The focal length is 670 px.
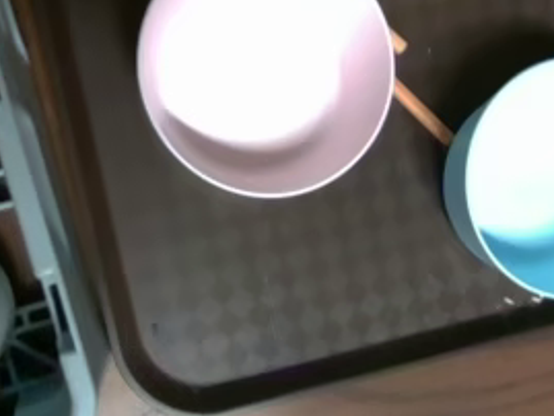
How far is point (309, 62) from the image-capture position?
35.8cm

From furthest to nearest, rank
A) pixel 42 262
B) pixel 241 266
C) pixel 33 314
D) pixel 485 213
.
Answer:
1. pixel 485 213
2. pixel 241 266
3. pixel 33 314
4. pixel 42 262

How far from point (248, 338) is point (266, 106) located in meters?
0.12

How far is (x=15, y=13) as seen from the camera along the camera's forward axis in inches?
12.68

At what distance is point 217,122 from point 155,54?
0.05 m

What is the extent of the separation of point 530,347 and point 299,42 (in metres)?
0.22

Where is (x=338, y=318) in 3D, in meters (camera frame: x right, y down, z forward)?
(0.032, 0.060, 0.364)

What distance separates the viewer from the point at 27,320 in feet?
1.02

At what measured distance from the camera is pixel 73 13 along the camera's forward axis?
33.2cm

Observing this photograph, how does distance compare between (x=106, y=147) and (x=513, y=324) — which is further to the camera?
(x=513, y=324)

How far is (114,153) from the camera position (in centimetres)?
33.6

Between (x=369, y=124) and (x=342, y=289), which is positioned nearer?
(x=369, y=124)

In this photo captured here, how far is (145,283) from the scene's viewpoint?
33.8cm

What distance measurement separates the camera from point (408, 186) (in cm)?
37.5

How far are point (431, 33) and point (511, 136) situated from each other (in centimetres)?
7.2

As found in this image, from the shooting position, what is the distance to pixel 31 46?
324 millimetres

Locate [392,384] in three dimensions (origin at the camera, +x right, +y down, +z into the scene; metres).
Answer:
(0.063, 0.098, 0.375)

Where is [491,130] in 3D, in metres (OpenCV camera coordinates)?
(0.116, -0.042, 0.383)

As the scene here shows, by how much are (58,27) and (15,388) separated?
17.9cm

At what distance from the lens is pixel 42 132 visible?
0.29 metres

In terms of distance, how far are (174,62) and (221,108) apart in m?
0.03

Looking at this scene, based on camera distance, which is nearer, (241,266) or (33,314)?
(33,314)

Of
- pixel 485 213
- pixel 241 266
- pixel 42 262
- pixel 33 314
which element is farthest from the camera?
pixel 485 213
